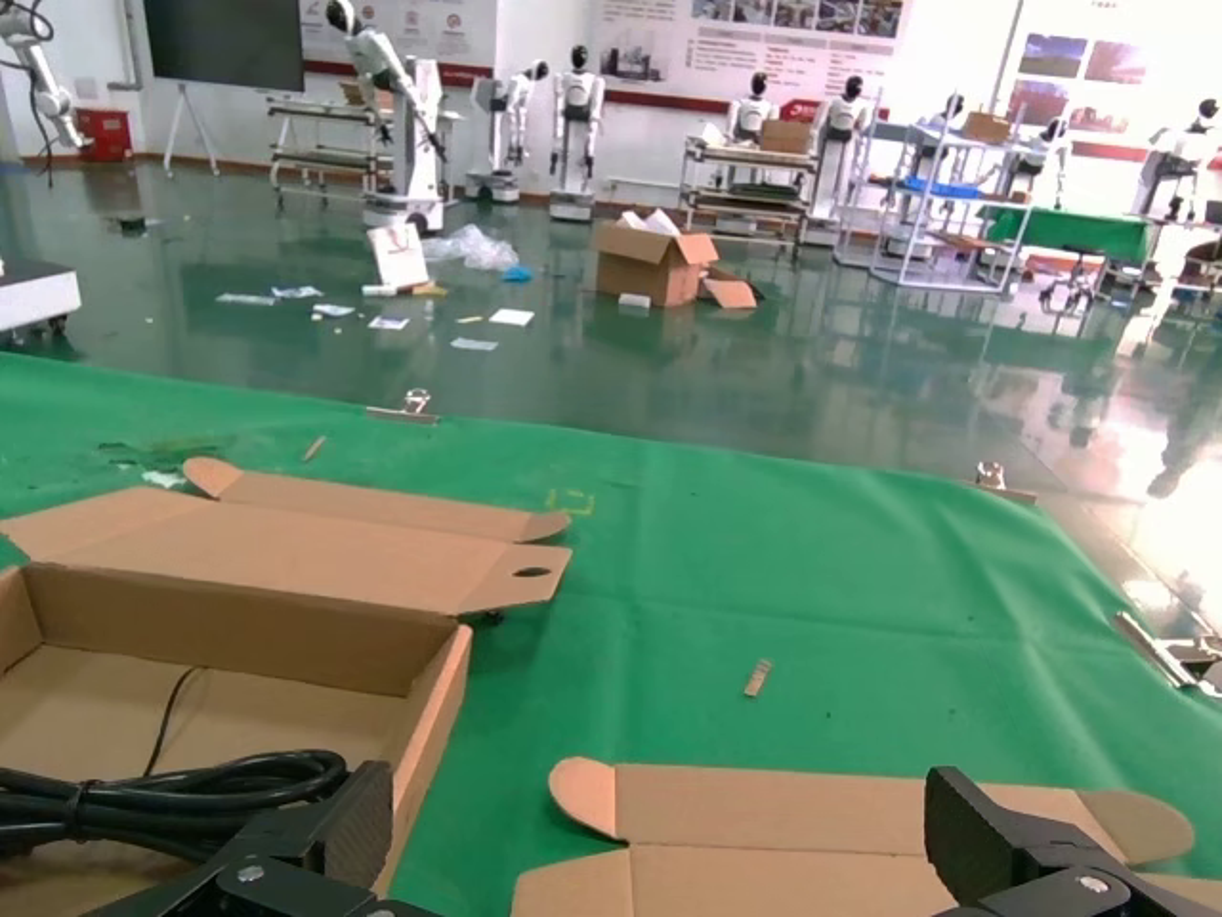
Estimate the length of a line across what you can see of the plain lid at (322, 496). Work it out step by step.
Physical size: about 28.8 cm
Endpoints: (186, 475), (558, 533)
Apparent size = sqrt((558 - 186)^2 + (533 - 475)^2) = 376 px
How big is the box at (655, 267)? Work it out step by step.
Physical size: about 58.4 cm
Endpoints: (598, 260), (700, 273)
Apparent size = sqrt((700 - 598)^2 + (273 - 260)^2) = 103 px
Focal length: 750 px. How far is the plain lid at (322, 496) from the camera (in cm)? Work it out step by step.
Distance from the camera = focal length * physical size / apparent size = 750 * 28.8 / 376 = 57.4 cm
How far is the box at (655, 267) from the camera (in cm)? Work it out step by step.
Distance from the camera = focal length * physical size / apparent size = 750 * 58.4 / 103 = 425.2 cm
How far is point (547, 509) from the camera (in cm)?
61.1
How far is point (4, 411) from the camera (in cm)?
66.0
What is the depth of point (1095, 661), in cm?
49.2
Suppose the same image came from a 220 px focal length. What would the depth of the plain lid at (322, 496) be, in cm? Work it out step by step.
Distance from the camera = focal length * physical size / apparent size = 220 * 28.8 / 376 = 16.9 cm
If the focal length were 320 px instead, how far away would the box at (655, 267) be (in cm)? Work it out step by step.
Distance from the camera = focal length * physical size / apparent size = 320 * 58.4 / 103 = 181.4 cm
